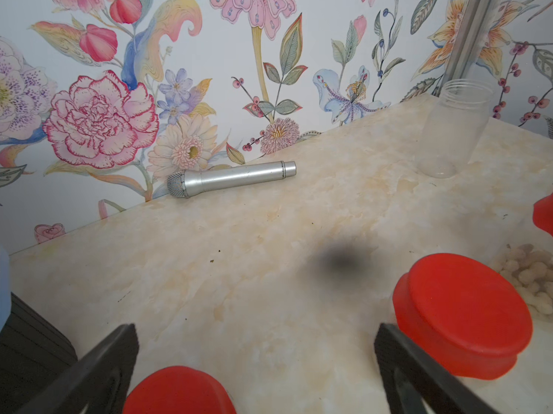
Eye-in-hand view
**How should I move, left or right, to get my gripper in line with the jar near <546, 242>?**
Right

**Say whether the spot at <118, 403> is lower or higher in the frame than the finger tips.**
Lower

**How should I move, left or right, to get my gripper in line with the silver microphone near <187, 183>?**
Left

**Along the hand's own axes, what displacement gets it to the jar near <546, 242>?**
24.5 cm to the right / 3.8 cm down / 10.9 cm forward

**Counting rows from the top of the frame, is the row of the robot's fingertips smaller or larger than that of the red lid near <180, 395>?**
Smaller

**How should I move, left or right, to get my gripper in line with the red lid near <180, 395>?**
Left

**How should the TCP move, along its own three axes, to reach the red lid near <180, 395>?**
4.5 cm to the left / 7.4 cm down / 1.8 cm forward

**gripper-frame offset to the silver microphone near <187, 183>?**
12.1 cm to the left / 8.6 cm down / 33.7 cm forward

